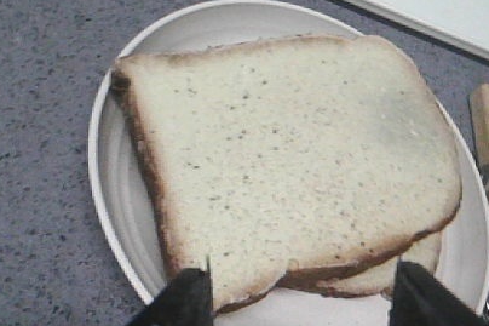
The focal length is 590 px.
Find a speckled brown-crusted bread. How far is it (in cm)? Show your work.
Position in the image: (297, 155)
Endpoints: (264, 41), (327, 278)
Size in the image = √((327 - 264)² + (278 - 41)²) = 245 px
Real size ≈ 10.6 cm
Depth = focal length × real size / size in the image = 590 × 10.6 / 245 = 25.5 cm
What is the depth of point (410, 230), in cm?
25.0
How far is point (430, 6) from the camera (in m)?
0.419
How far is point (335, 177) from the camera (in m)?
0.249
